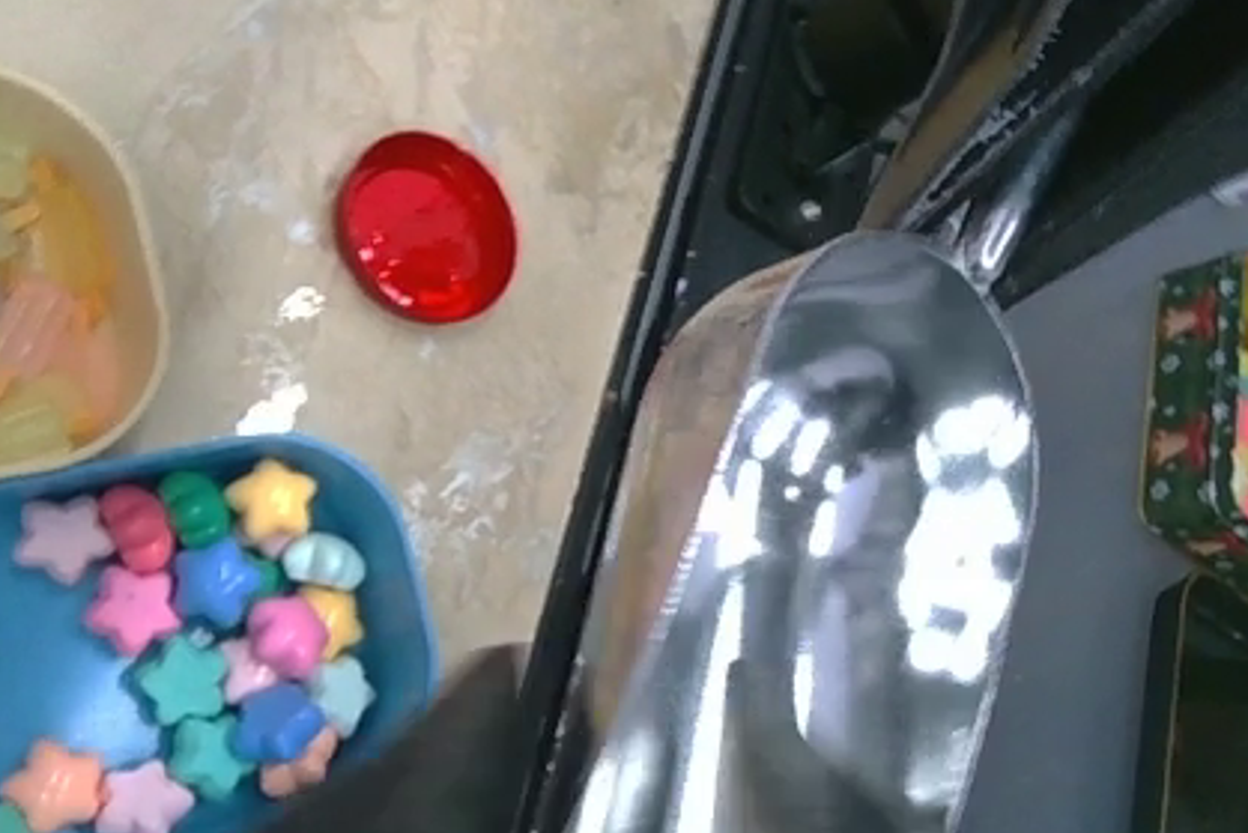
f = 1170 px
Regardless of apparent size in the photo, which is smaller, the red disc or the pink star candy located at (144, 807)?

the pink star candy

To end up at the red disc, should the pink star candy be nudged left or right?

right

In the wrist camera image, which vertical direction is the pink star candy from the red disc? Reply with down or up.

down

